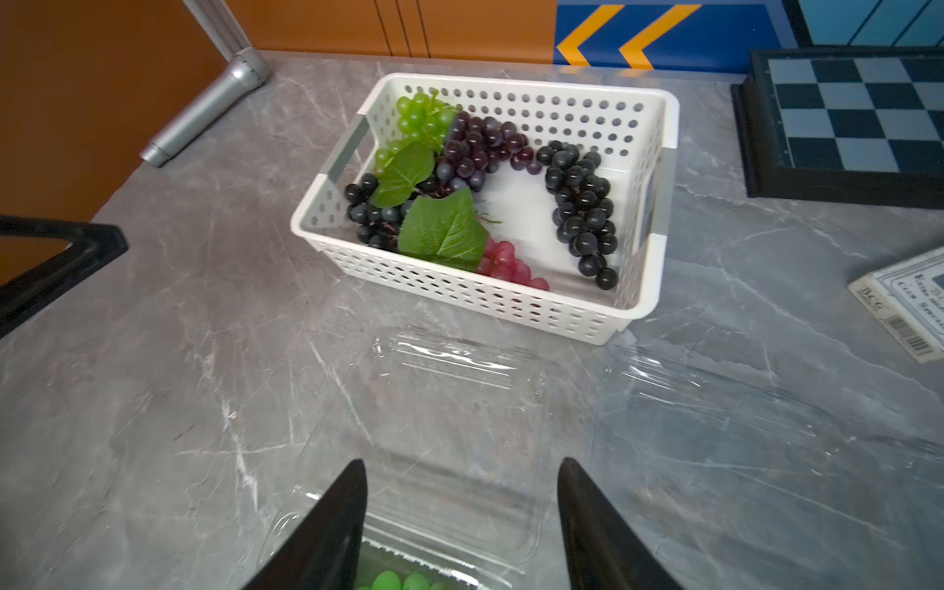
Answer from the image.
Measured against the claw, the white perforated basket at <511, 311> lies right.
The axial distance from the jaws to the white perforated basket at <511, 311> is 7.2 inches.
